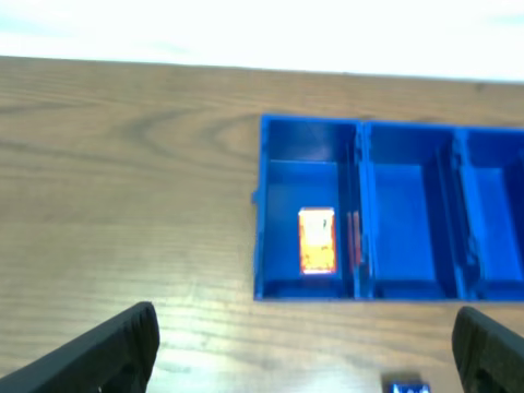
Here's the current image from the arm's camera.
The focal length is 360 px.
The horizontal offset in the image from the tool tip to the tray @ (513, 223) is 23.0 cm right.
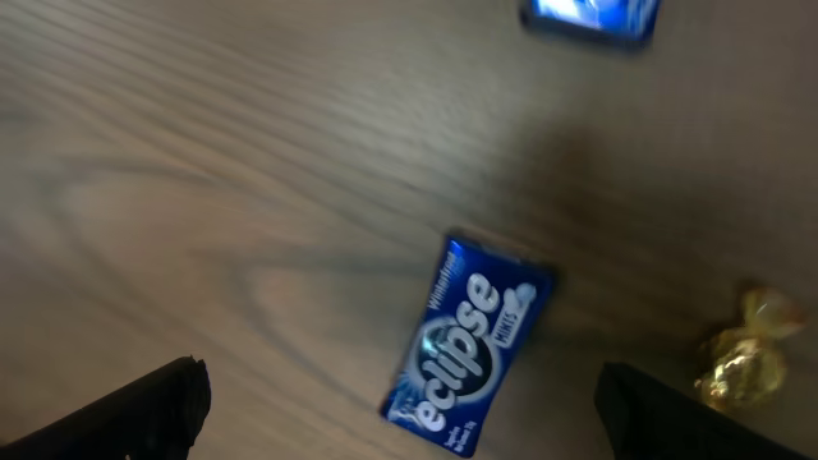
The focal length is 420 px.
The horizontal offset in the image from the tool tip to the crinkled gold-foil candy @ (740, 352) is 10.8 cm right.
